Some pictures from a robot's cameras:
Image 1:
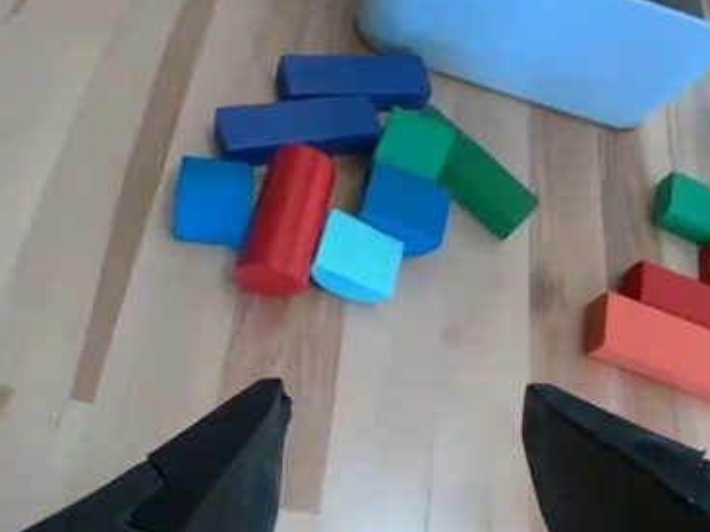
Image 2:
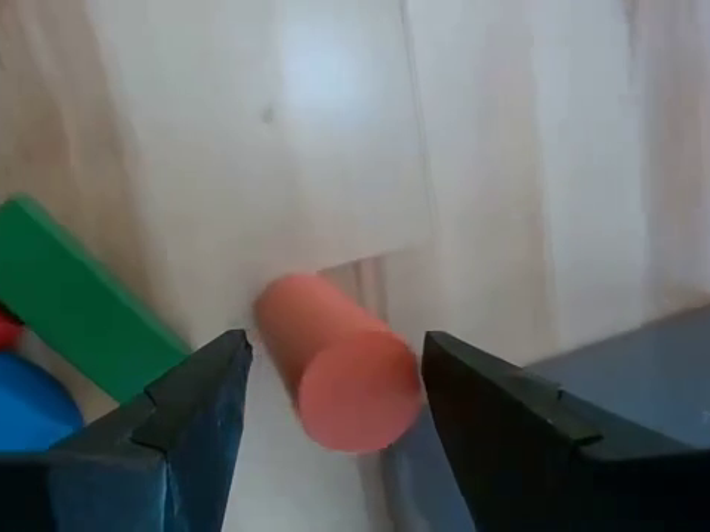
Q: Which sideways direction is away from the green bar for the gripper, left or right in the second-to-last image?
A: left
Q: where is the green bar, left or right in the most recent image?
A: left
